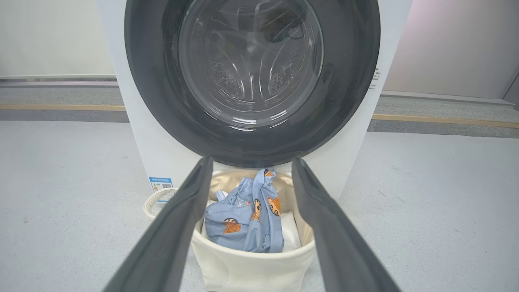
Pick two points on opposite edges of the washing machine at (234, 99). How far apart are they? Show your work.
Actual size ≈ 59.0 cm
Edge pixels: (123, 99), (377, 99)
Apparent size = 377 - 123 = 254 px
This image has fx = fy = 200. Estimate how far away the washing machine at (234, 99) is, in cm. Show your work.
Depth = focal length × actual size / apparent size = 200 × 59.0 / 254 = 46.5 cm
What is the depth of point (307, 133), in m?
0.456
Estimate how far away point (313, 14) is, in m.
0.367
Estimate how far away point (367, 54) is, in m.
0.365
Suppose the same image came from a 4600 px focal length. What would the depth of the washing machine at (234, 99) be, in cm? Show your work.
Depth = focal length × actual size / apparent size = 4600 × 59.0 / 254 = 1068.5 cm
